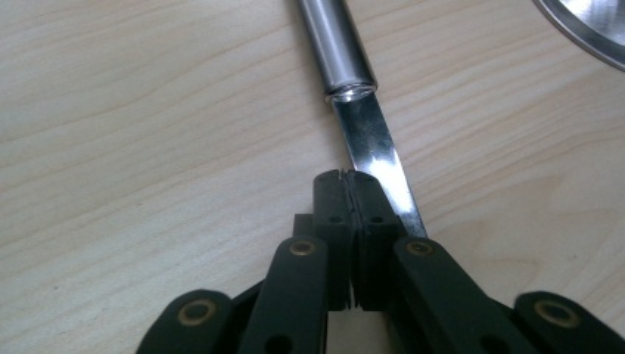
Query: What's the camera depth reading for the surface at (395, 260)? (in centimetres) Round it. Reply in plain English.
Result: 7cm from the camera.
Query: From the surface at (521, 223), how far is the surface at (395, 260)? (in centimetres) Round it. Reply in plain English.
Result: ~8cm
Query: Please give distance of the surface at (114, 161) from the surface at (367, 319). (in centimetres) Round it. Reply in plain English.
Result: They're about 11cm apart.
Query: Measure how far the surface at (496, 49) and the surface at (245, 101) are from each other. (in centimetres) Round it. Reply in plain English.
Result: Estimated: 11cm.
